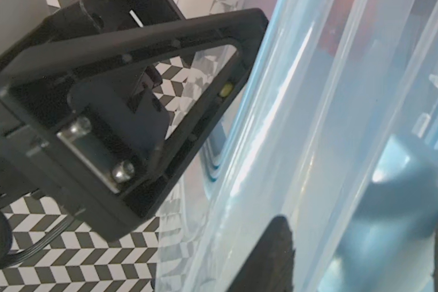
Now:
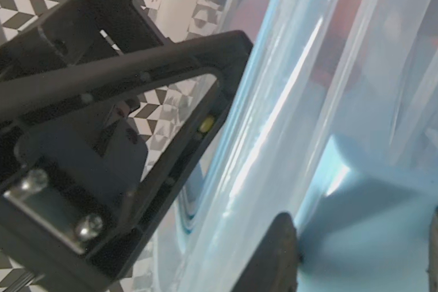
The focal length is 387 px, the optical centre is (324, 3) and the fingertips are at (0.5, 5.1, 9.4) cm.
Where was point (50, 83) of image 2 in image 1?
[96, 44]
